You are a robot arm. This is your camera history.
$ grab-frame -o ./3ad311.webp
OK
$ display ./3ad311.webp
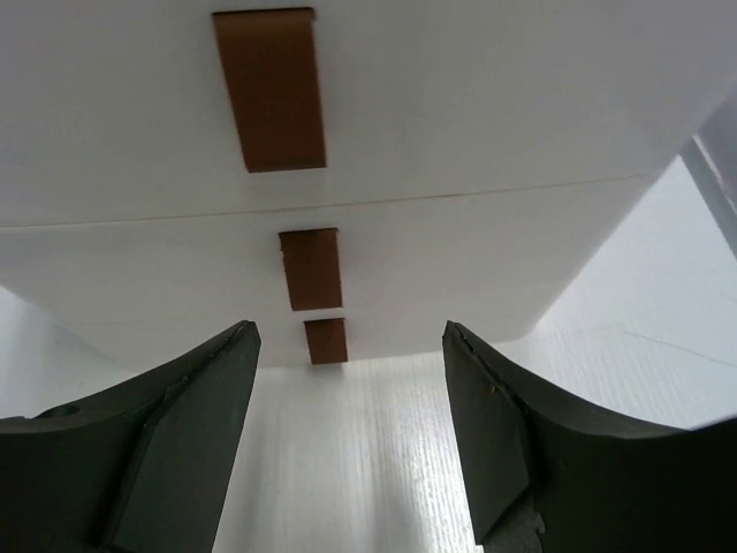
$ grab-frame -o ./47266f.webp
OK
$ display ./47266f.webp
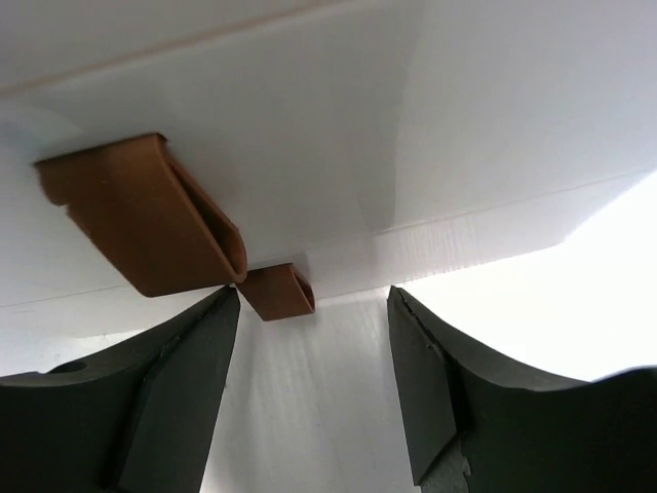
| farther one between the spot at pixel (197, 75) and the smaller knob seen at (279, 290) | the smaller knob seen at (279, 290) |
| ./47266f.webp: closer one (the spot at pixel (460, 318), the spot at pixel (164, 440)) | the spot at pixel (164, 440) |
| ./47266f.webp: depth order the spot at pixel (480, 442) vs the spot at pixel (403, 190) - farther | the spot at pixel (403, 190) |
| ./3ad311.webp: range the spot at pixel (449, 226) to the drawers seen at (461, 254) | 2 centimeters |
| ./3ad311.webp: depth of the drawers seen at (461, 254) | 19 centimeters |
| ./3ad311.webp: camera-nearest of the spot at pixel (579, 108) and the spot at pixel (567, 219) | the spot at pixel (579, 108) |
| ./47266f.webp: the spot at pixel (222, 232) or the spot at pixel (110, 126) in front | the spot at pixel (110, 126) |
